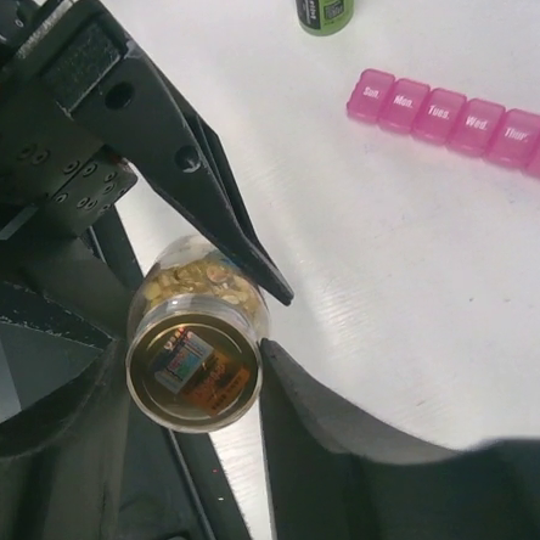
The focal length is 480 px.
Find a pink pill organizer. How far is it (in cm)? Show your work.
Position in the image: (476, 128)
Opposite edges: (465, 154), (480, 100)
Span in pixels = √((480 - 465)² + (154 - 100)²) = 56 px
Real span ≈ 4.1 cm
Distance from the camera = focal length × real span / span in pixels = 480 × 4.1 / 56 = 35.1 cm
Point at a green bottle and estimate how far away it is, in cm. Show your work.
Position in the image: (325, 16)
Opposite edges: (299, 16), (352, 16)
Span in pixels = 352 - 299 = 53 px
Real span ≈ 4.7 cm
Distance from the camera = focal length × real span / span in pixels = 480 × 4.7 / 53 = 42.6 cm
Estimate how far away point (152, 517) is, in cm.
41.1
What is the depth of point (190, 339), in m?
0.136
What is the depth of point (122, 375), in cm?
12.6
